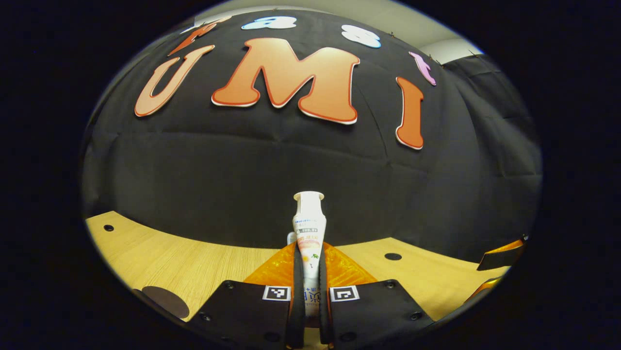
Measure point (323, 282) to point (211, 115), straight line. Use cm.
41.3 cm
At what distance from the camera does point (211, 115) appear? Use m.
0.295 m
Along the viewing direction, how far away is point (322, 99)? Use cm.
35.5 cm
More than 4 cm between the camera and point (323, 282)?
Yes
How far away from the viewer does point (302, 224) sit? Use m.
0.127 m
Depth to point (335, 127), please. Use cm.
38.5 cm
